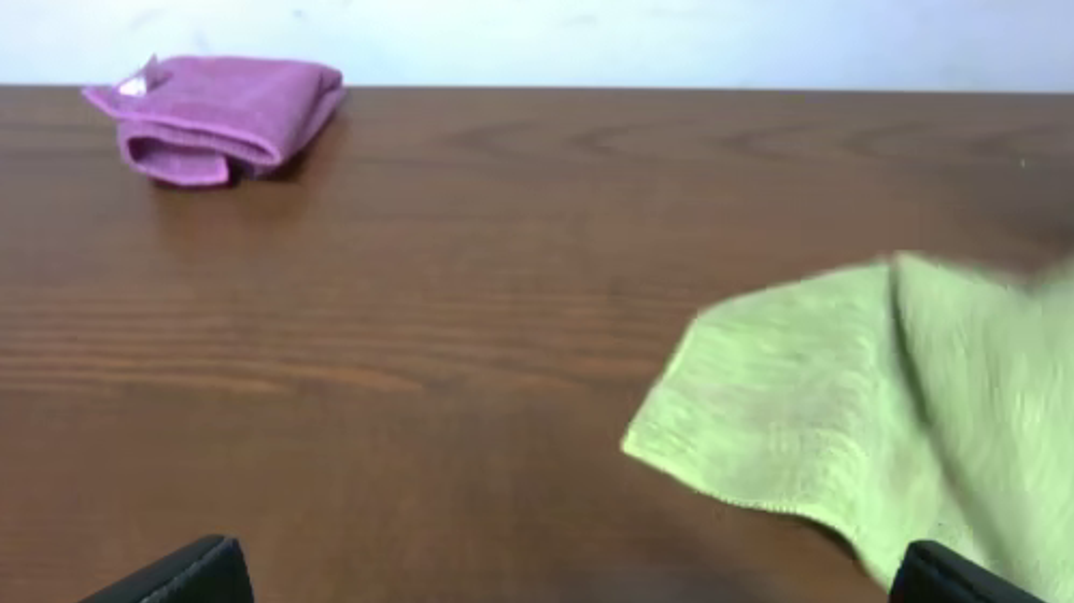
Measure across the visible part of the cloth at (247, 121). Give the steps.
Actual size ≈ 13.2 cm
Edges: (117, 121), (326, 121)
Size in pixels = 326 - 117 = 209 px
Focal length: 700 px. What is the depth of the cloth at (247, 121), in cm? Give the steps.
Distance from the camera = focal length * actual size / size in pixels = 700 * 13.2 / 209 = 44.2 cm
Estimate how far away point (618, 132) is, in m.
0.532
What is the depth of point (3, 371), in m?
0.324
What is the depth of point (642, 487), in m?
0.285
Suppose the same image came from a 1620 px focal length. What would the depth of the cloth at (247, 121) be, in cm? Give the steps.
Distance from the camera = focal length * actual size / size in pixels = 1620 * 13.2 / 209 = 102.3 cm
